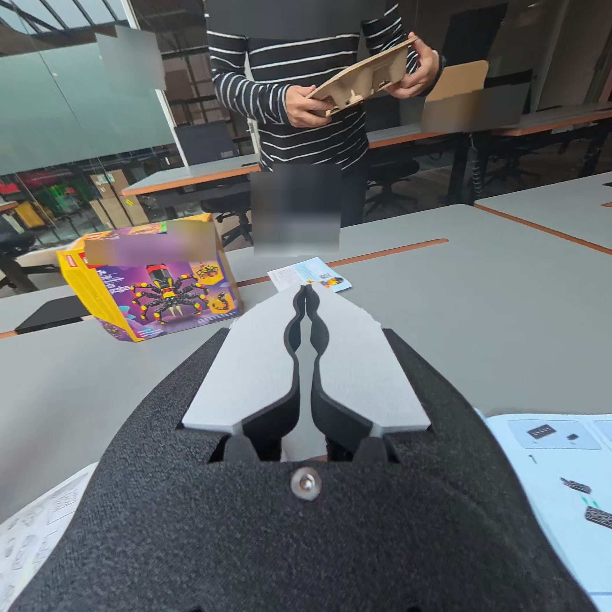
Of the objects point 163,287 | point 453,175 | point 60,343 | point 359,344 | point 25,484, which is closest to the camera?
point 359,344

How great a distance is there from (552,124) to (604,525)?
8.010 ft

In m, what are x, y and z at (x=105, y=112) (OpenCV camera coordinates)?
(-2.244, -2.162, 2.871)

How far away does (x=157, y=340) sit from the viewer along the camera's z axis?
0.364 metres

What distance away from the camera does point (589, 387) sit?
0.731 feet

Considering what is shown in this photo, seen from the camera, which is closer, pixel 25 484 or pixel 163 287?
pixel 25 484

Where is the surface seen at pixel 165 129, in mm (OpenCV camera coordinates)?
(-1668, -2096, 3051)

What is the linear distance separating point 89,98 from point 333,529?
4.274 m

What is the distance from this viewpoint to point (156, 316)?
0.352 metres

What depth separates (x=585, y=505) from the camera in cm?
16.2

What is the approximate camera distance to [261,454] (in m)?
0.208

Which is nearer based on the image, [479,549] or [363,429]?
[479,549]

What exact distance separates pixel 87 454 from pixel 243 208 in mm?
2107

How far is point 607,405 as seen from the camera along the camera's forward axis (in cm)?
20.9

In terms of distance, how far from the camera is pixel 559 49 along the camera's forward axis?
342.2 cm

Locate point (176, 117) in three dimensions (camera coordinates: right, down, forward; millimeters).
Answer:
(-1547, -2253, 3073)

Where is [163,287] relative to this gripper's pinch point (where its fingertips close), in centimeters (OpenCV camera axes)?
(-18.3, -1.4, 18.9)

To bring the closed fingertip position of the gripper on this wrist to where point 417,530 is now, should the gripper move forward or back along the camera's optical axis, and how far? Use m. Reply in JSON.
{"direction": "back", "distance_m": 0.100}

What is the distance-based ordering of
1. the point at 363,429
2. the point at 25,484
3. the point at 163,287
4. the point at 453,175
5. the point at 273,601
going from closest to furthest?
the point at 273,601
the point at 363,429
the point at 25,484
the point at 163,287
the point at 453,175

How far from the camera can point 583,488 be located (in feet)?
0.555

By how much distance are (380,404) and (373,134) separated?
7.813 feet

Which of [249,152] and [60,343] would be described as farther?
[249,152]

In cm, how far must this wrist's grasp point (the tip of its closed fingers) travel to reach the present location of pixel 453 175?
254.1

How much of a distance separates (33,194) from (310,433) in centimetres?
477.6

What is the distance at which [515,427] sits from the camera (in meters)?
0.203

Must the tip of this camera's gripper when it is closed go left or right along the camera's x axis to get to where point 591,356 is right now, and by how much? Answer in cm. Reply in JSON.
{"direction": "right", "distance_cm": 27.4}

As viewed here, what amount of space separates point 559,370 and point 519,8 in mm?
5136
